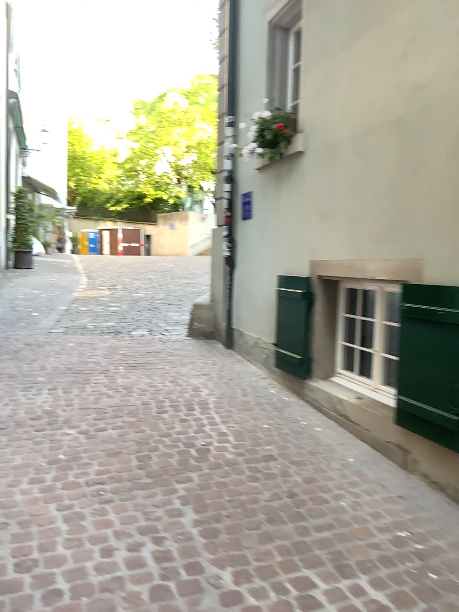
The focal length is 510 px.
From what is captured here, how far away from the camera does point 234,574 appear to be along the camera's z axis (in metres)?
2.04

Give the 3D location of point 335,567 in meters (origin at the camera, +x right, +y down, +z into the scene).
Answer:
(0.43, 1.07, 2.11)

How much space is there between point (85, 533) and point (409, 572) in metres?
1.38

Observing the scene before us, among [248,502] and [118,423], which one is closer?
[248,502]

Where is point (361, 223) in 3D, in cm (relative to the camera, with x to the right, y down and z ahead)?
(91, -57, 354)

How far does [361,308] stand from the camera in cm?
407

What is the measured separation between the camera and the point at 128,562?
82.3 inches

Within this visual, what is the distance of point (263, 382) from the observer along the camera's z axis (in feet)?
15.4

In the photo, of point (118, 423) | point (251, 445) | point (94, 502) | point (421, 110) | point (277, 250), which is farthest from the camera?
point (277, 250)

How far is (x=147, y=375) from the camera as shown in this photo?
4.74 m

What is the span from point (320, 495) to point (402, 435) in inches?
29.4

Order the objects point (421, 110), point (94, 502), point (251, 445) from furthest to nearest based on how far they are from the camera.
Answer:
point (251, 445), point (421, 110), point (94, 502)

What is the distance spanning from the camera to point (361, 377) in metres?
4.00

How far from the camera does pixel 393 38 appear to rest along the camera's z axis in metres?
3.15

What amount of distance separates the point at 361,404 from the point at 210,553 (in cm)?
176

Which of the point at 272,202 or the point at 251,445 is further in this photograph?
the point at 272,202

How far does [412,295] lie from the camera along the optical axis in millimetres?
2878

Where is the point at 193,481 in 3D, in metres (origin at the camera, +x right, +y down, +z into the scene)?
(-0.19, 0.95, 2.79)

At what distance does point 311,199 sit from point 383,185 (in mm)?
974

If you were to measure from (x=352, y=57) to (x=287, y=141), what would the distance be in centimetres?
96

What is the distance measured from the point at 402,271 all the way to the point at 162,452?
1.83 meters

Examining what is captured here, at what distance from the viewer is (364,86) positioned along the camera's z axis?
11.3ft

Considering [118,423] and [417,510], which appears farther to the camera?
[118,423]
